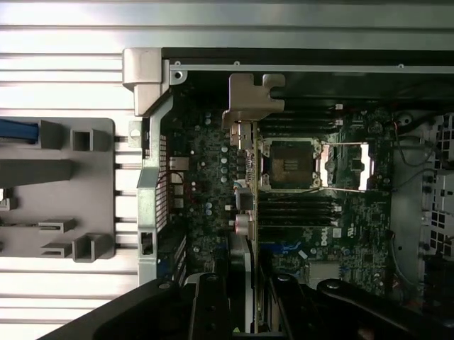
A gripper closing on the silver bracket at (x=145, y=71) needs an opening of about 4.0cm.
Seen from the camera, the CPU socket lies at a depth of 38.3cm.
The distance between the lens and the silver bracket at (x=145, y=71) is 23.4cm.
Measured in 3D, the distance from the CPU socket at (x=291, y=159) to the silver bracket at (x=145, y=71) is 22.6cm.
